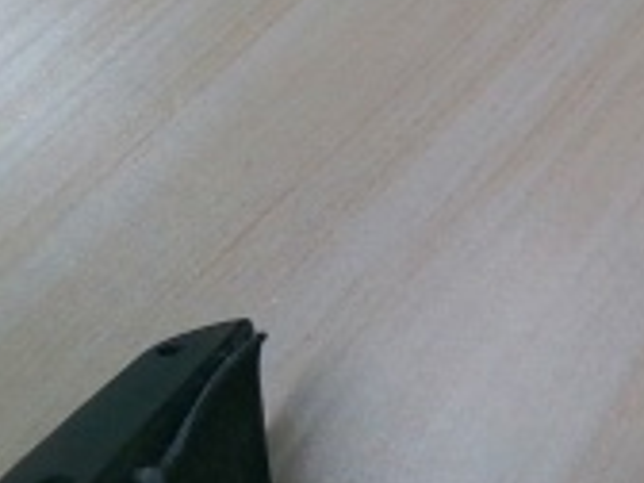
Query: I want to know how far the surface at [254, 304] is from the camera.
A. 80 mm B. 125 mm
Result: B
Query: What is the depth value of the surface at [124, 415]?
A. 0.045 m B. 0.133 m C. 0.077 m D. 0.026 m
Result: C
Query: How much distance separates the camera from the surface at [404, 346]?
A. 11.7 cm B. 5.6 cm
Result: A
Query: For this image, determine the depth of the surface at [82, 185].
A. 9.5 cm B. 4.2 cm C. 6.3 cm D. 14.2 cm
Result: D
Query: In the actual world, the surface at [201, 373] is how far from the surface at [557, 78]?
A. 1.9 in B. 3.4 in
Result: B
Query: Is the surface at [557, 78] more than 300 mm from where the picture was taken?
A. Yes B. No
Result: B
